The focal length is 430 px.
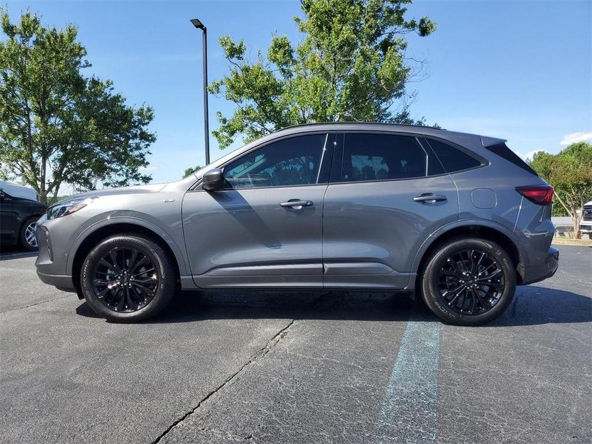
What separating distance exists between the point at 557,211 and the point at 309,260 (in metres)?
49.8

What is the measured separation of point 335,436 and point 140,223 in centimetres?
258

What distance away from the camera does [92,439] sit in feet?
6.79

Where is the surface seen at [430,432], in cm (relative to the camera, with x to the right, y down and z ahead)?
(67, 105, 214)

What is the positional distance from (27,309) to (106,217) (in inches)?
60.9

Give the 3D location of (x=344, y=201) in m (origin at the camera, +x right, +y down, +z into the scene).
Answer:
(0.42, -0.18, 3.74)

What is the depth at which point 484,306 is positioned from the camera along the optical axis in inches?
149

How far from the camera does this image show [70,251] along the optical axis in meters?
3.91

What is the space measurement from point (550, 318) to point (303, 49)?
11.9 metres

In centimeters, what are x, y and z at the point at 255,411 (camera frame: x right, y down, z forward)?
(-22, 103, 234)

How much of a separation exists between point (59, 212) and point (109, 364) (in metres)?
1.78

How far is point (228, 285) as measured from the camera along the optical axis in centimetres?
385

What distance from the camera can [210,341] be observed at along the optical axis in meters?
3.42

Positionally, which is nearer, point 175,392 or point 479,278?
point 175,392

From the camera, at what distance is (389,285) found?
12.4 ft

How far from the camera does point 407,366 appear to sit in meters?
2.95

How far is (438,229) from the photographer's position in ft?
12.2

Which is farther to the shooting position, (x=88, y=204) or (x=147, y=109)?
(x=147, y=109)

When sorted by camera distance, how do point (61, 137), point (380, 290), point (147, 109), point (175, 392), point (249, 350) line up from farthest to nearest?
point (147, 109) → point (61, 137) → point (380, 290) → point (249, 350) → point (175, 392)

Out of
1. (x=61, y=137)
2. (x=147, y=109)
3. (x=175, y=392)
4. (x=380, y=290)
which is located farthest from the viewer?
(x=147, y=109)

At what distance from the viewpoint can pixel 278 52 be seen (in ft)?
46.5

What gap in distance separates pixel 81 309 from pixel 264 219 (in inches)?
87.2

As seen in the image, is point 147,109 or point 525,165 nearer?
point 525,165
